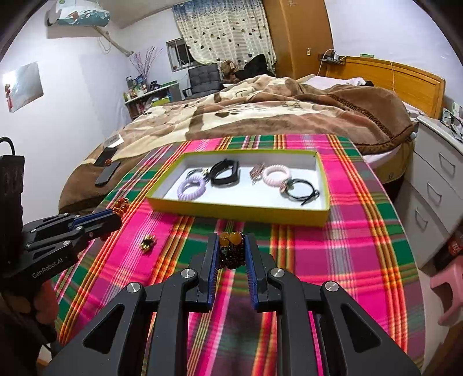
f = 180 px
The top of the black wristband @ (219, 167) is 2.0 cm above the table.
